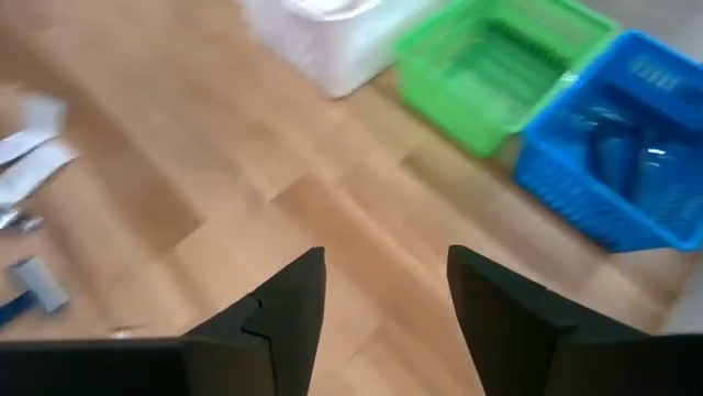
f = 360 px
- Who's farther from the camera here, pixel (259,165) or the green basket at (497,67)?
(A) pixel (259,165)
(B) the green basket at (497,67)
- B
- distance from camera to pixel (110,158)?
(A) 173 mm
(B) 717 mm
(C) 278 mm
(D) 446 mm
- C
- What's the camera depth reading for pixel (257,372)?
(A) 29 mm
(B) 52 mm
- B
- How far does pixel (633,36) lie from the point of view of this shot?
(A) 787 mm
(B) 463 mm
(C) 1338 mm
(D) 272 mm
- D
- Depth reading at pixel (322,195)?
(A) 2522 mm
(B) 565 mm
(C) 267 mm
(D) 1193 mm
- C
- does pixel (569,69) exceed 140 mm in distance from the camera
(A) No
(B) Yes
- B
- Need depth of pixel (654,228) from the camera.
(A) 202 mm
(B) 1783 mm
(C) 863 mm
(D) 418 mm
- A
